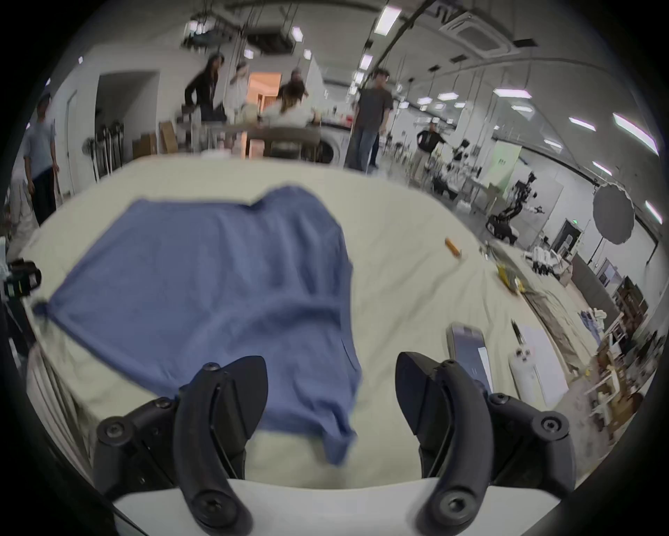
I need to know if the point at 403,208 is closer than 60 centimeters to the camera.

No.

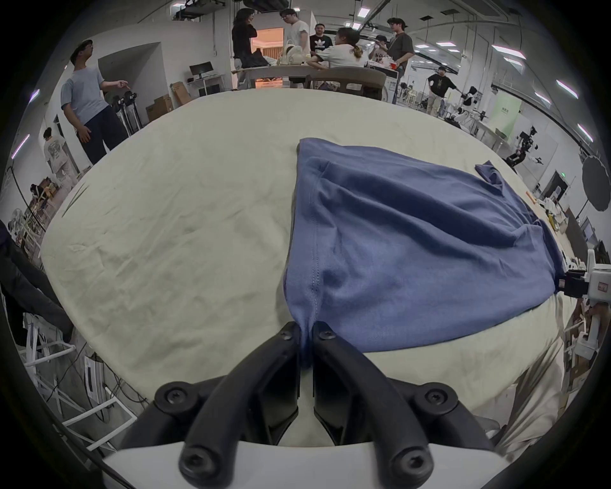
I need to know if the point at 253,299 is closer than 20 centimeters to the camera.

Yes.

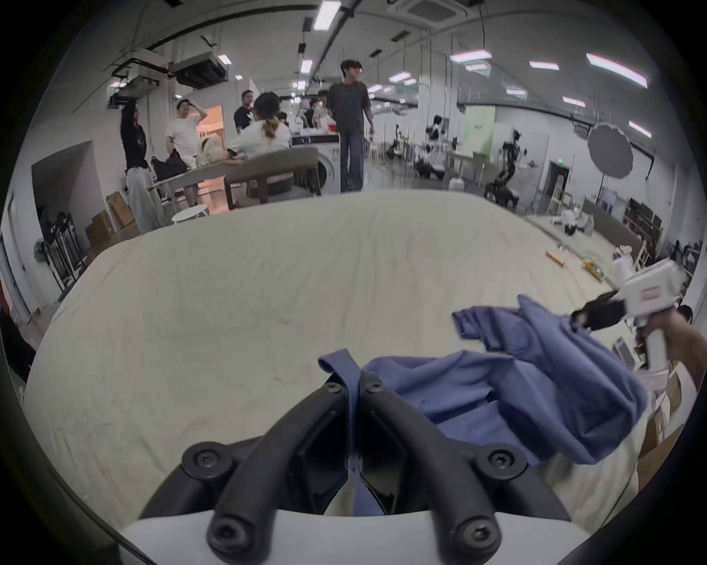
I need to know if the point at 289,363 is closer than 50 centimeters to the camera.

Yes.

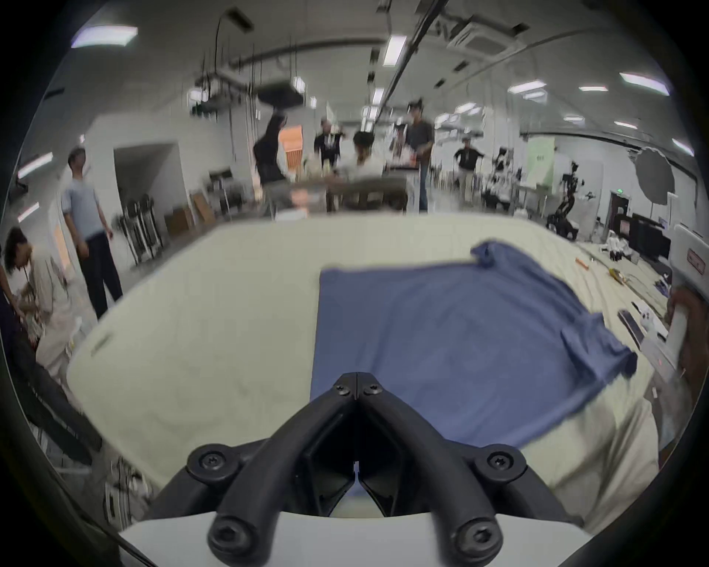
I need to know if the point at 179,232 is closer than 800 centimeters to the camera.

Yes.

